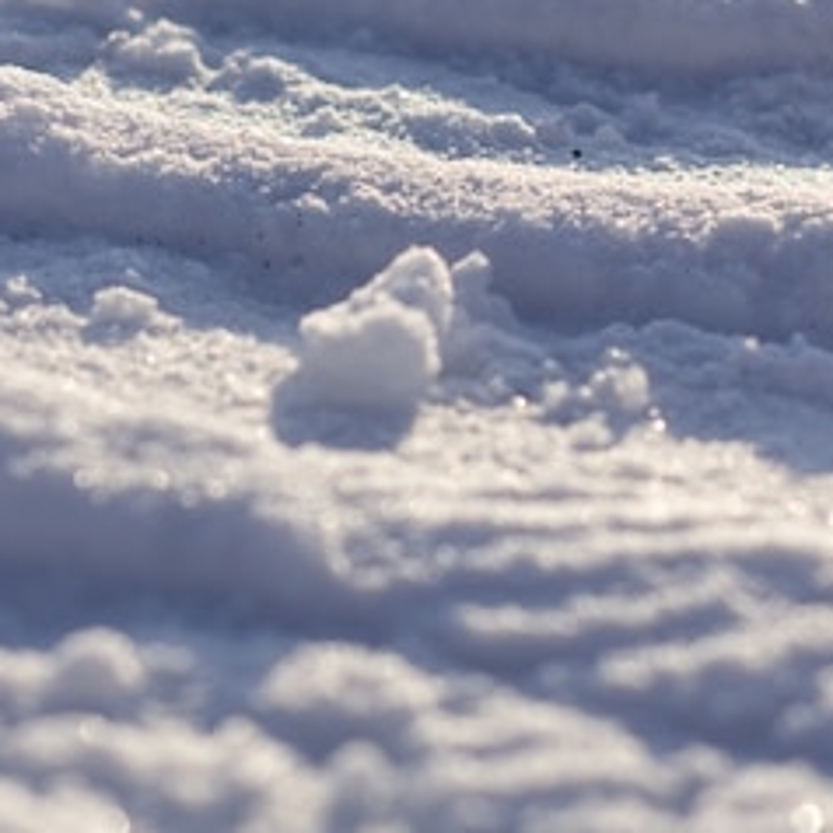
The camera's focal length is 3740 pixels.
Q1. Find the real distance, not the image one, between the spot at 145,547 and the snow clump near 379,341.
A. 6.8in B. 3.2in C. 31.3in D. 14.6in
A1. B. 3.2in

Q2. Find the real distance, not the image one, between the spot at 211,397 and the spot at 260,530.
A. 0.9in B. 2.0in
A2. B. 2.0in

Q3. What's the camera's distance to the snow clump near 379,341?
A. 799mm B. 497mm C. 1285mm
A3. A. 799mm

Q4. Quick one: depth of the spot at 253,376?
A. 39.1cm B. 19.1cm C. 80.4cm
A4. C. 80.4cm

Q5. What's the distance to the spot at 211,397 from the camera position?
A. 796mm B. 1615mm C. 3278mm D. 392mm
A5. A. 796mm

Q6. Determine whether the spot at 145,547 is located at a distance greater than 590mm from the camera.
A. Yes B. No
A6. A. Yes

